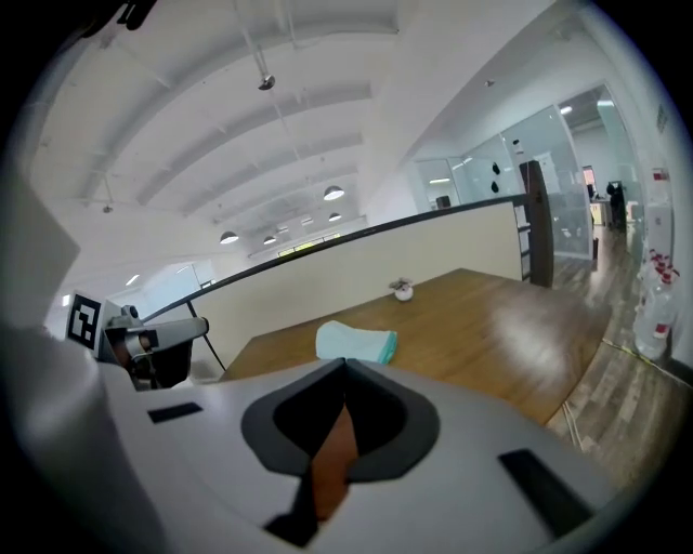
Pixel (481, 282) and pixel (486, 312): which one is nearer to the camera?
Answer: pixel (486, 312)
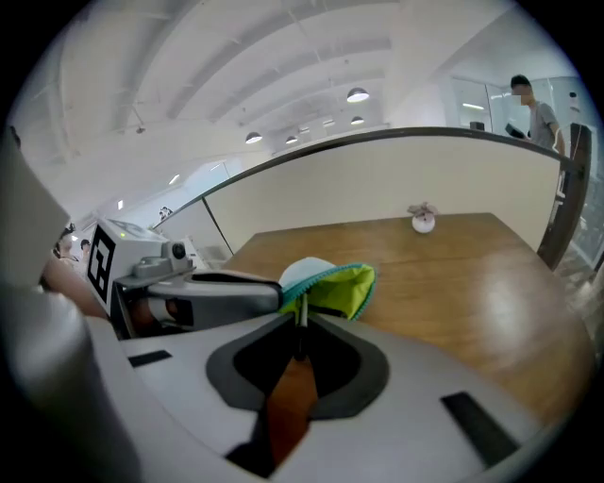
Pixel (262, 267) and pixel (209, 294): which one is nearer to the camera?
Answer: pixel (209, 294)
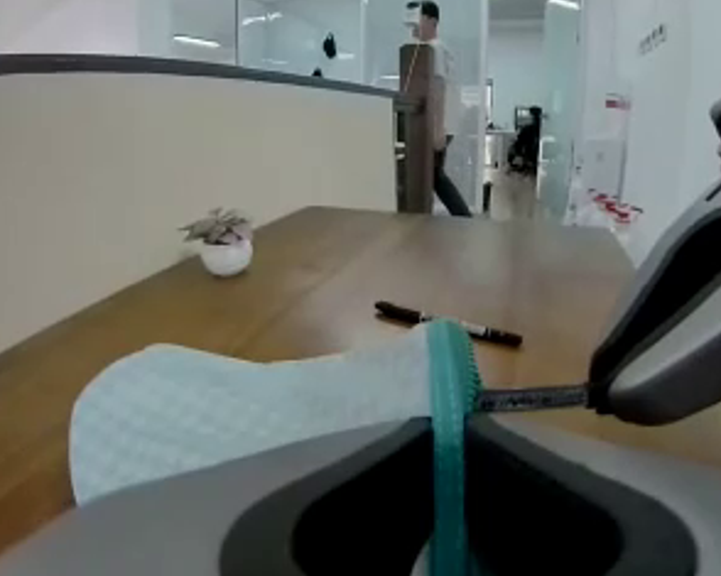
Pixel (219, 339) and pixel (320, 62): which one is nearer to the camera?
Answer: pixel (219, 339)
